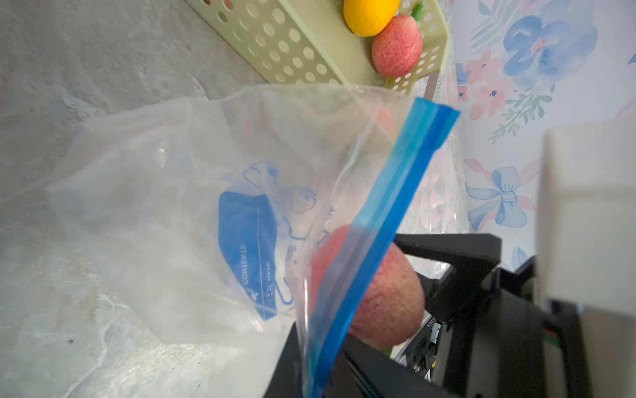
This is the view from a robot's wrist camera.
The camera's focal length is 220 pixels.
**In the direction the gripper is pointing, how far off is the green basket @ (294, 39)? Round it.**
5 inches

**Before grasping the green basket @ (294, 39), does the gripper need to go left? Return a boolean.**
True

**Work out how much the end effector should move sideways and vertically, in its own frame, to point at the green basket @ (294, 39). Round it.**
Left: 1 inch and up: 4 inches

